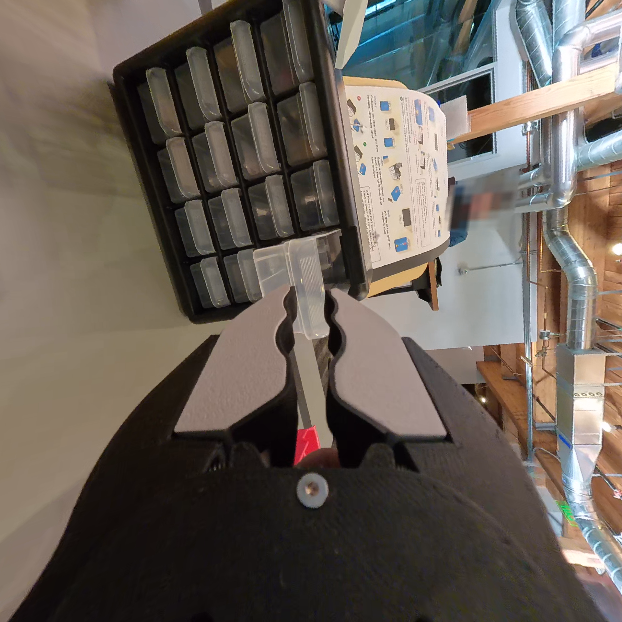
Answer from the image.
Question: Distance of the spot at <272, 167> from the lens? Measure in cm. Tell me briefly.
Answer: Estimated at 24.1 centimeters.

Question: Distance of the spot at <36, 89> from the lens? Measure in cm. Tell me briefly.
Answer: Estimated at 20.1 centimeters.

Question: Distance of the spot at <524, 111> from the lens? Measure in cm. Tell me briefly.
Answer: Estimated at 211.0 centimeters.

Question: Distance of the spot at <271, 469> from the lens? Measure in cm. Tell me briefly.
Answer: Estimated at 5.2 centimeters.

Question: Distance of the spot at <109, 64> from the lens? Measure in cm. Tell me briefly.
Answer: Estimated at 26.2 centimeters.

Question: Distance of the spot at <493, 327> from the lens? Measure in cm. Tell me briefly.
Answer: Estimated at 441.8 centimeters.

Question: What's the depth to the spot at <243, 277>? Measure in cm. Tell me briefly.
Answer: About 26.9 centimeters.

